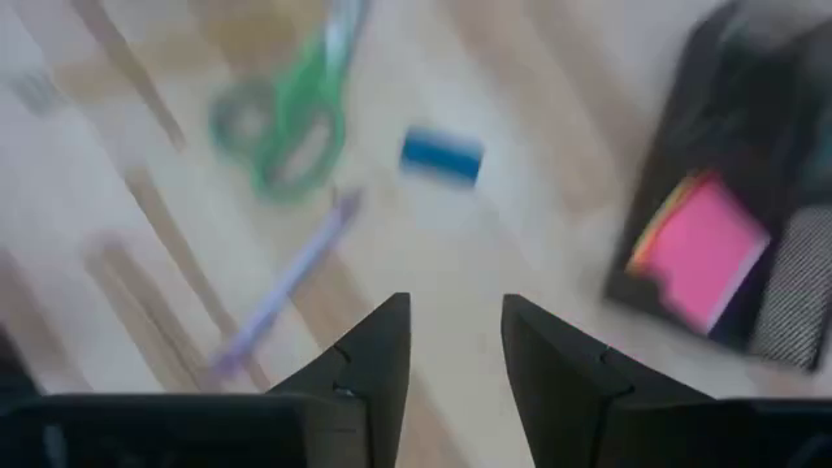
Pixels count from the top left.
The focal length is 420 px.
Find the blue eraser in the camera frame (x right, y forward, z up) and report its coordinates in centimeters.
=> (1.4, 26.6, 5.2)
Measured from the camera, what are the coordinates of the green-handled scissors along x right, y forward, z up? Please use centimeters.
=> (-8.1, 25.6, 8.1)
